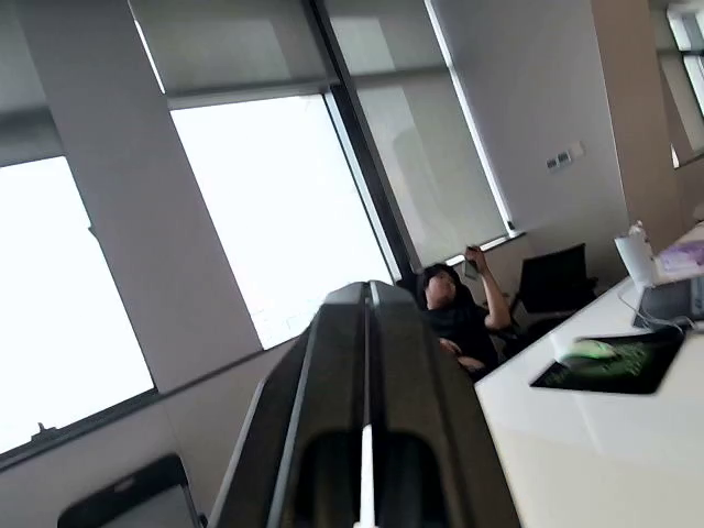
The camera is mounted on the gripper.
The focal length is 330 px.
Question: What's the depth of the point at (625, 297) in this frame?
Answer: 87 cm

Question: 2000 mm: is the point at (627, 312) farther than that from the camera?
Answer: Nope

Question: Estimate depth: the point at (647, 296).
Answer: 76 cm

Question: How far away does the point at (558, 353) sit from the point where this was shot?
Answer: 72 cm

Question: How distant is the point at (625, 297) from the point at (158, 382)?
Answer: 167 cm

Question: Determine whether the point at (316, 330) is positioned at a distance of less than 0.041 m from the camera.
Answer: Nope

